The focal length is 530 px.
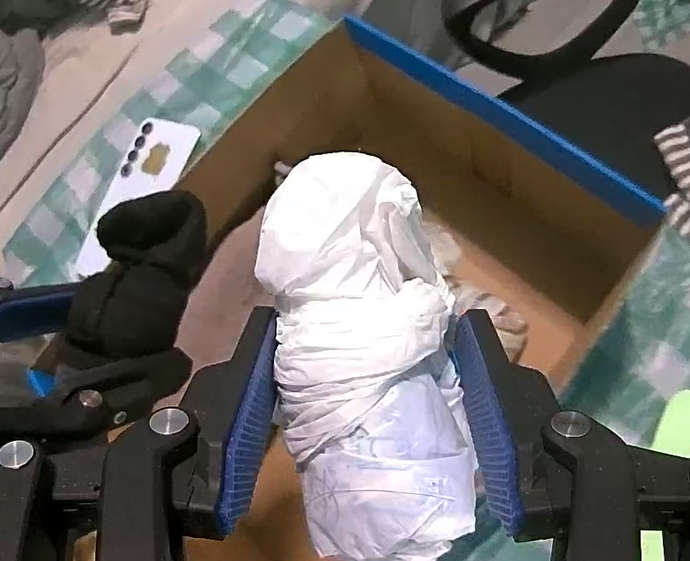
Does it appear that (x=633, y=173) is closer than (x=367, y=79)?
No

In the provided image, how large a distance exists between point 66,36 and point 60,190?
2.448ft

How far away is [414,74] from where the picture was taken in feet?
0.946

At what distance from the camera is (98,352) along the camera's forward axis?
0.527 feet

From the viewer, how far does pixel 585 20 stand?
112.6 cm

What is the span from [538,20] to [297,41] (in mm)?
1003

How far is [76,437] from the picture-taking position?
4.84 inches

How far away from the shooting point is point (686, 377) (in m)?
0.285

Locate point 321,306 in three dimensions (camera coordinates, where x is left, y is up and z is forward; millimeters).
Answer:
(5, -5, 106)

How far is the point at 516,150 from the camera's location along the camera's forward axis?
10.78 inches

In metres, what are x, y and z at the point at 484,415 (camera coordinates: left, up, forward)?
(-0.025, -0.025, 0.092)

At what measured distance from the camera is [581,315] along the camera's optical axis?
0.311 metres

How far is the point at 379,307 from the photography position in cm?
10.5

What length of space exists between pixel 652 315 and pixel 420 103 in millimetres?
207

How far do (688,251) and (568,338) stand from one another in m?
0.106

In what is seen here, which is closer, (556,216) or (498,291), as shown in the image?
(556,216)

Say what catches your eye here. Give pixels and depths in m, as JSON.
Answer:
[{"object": "black sock", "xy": [144, 281], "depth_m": 0.166}, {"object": "white bundled bag", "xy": [373, 374], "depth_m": 0.100}, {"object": "box", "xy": [476, 187], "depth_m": 0.353}]
